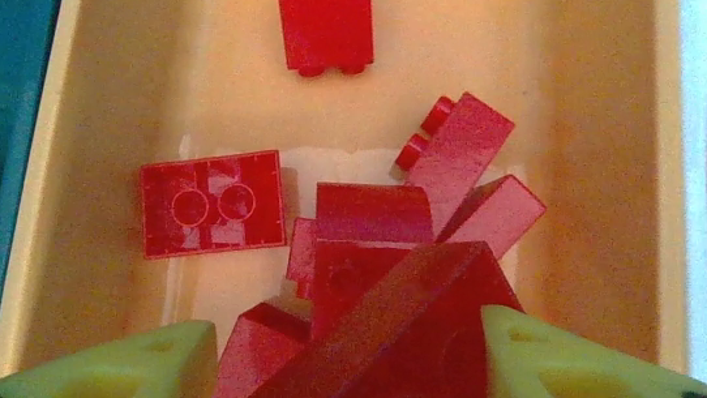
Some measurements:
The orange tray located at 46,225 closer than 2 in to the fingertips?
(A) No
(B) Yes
(A) No
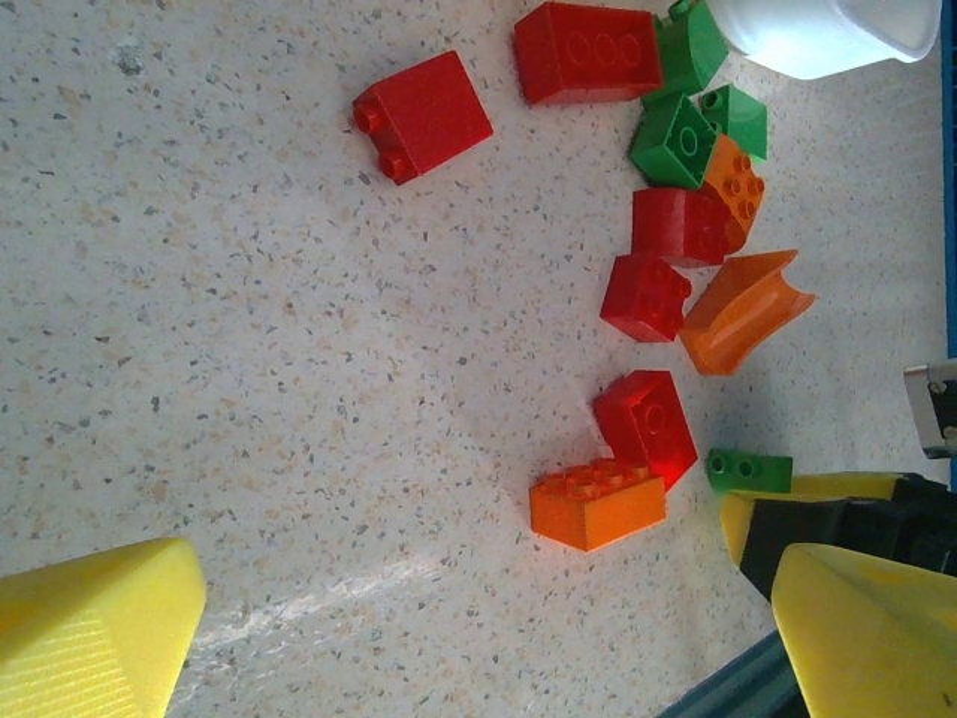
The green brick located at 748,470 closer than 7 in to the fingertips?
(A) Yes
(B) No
(B) No
